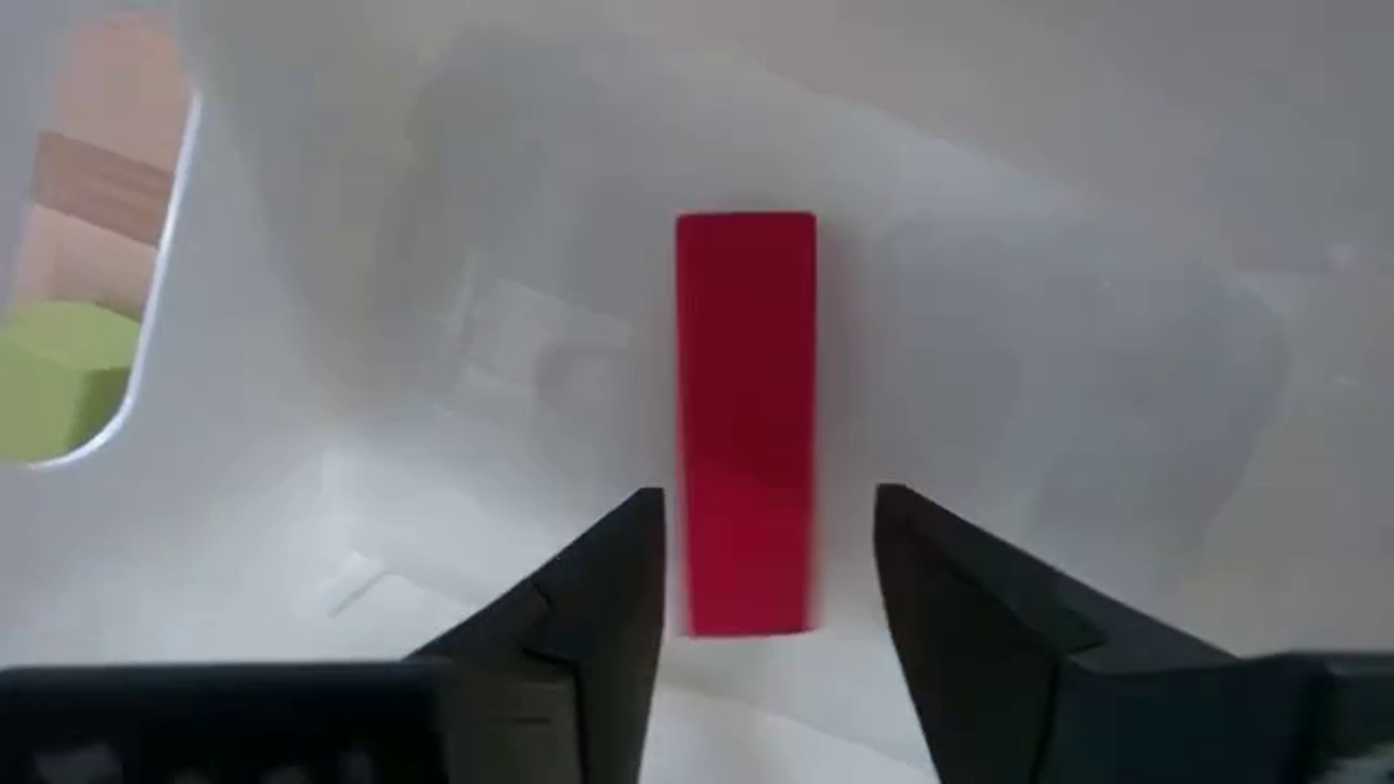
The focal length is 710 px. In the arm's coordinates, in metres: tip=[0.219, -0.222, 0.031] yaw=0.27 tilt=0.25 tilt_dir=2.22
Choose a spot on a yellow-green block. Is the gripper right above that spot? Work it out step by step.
Yellow-green block: pixel (62, 375)
Spot straight below the gripper: (779, 480)
Offset right in the picture ~ -0.131 m
Offset up in the picture ~ 0.018 m
Picture right, in the arm's axes = (cos(yaw), sin(yaw)) = (cos(0.27), sin(0.27)) = (0.964, 0.267)
Picture up, in the arm's axes = (-sin(yaw), cos(yaw)) = (-0.267, 0.964)
Move = offset right * picture right + offset up * picture up = -0.131 * (0.964, 0.267) + 0.018 * (-0.267, 0.964) = (-0.131, -0.018) m
Target = tip + move = (0.219, -0.222) + (-0.131, -0.018) = (0.088, -0.240) m
Distance to move = sqrt((-0.131)**2 + (-0.018)**2) = 0.132 m
Lined up (within 0.02 m)? 0.132 >= 0.02, so no
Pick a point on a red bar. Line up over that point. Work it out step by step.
Red bar: pixel (743, 414)
Spot straight below the gripper: (779, 480)
Offset right in the picture ~ -0.006 m
Offset up in the picture ~ 0.011 m
Picture right, in the arm's axes = (cos(yaw), sin(yaw)) = (cos(0.27), sin(0.27)) = (0.964, 0.267)
Picture up, in the arm's axes = (-sin(yaw), cos(yaw)) = (-0.267, 0.964)
Move = offset right * picture right + offset up * picture up = -0.006 * (0.964, 0.267) + 0.011 * (-0.267, 0.964) = (-0.009, 0.009) m
Target = tip + move = (0.219, -0.222) + (-0.009, 0.009) = (0.210, -0.213) m
Distance to move = sqrt((-0.009)**2 + 0.009**2) = 0.013 m
Already lined up (within 0.02 m)? 0.013 < 0.02, so yes
